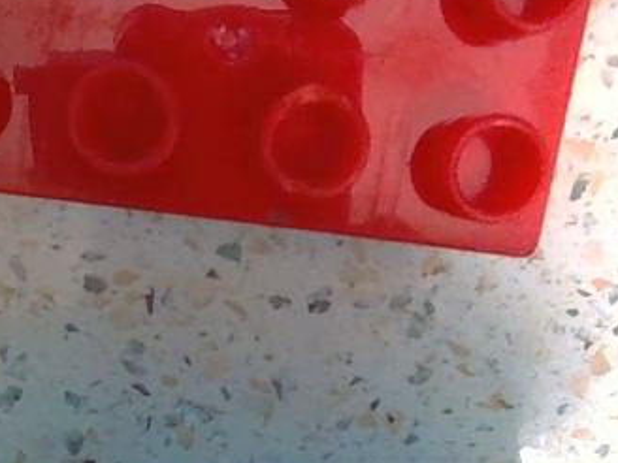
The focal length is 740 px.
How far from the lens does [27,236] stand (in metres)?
0.083

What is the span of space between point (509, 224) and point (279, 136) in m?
0.023

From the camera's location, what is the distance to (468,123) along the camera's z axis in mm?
66

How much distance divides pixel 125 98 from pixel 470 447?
62mm

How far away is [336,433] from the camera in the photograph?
0.301ft

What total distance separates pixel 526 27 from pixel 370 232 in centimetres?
2.2

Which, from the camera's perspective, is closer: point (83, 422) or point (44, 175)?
point (44, 175)

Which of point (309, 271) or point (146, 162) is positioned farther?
point (309, 271)

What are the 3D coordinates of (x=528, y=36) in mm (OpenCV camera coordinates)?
(19, -17, 70)

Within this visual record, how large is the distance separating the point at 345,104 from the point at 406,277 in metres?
0.033

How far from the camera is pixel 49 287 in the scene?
8.4 cm

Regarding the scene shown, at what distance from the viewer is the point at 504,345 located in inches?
3.70

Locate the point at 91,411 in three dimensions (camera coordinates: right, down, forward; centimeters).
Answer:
(-2.7, 2.2, 8.6)

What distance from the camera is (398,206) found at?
2.71 inches

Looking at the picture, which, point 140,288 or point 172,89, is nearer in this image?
point 172,89

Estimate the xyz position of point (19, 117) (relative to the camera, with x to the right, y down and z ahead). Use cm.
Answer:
(-2.5, -1.0, 6.3)

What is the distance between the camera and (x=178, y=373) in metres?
0.087

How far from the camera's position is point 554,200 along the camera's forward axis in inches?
3.64

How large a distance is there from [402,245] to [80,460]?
0.048 m

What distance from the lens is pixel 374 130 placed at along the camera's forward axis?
2.67 inches

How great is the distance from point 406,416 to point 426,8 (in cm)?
5.0
